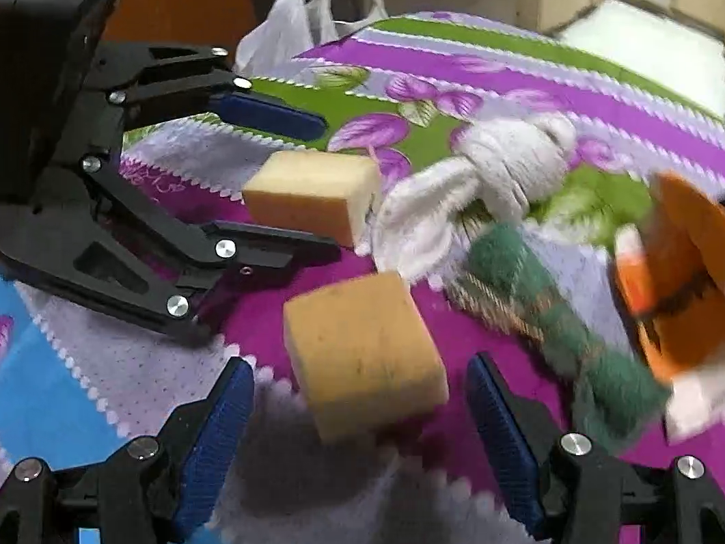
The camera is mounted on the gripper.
From the lens, the white cloth at (x=506, y=163) is about 0.16 m away.
The pale sponge at (x=362, y=352) measures 0.04 m across.
The distance from the camera to the pale sponge at (x=362, y=352) is 0.12 m.
